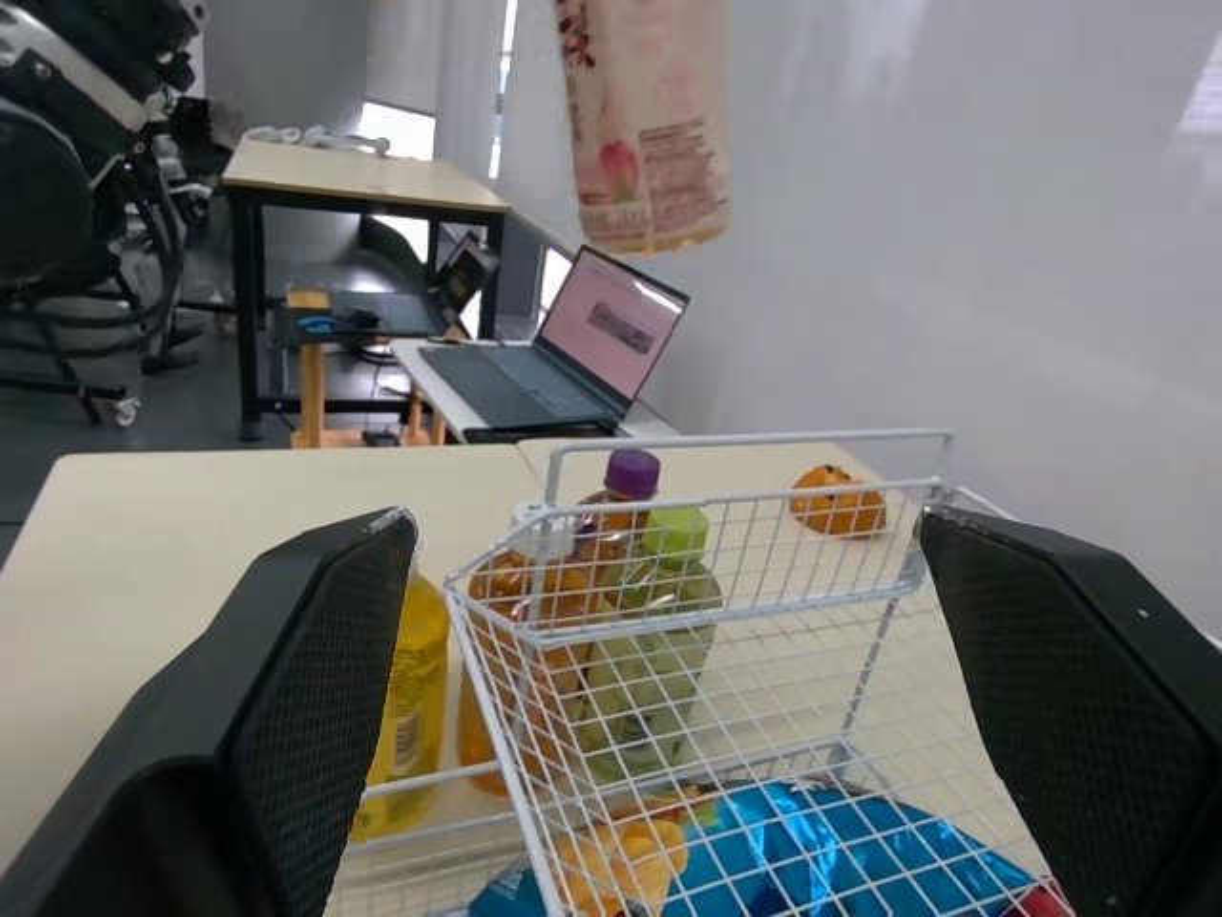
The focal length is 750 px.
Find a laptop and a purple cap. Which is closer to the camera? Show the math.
Laptop: at (583, 371), depth: about 121.7 cm
Purple cap: at (634, 469), depth: about 38.6 cm
Comparison: 38.6 < 121.7
Closer to the camera: purple cap
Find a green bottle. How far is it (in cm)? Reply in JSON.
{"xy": [642, 677], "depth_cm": 32.2}
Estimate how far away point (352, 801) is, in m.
0.079
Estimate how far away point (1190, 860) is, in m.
0.061
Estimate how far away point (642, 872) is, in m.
0.245
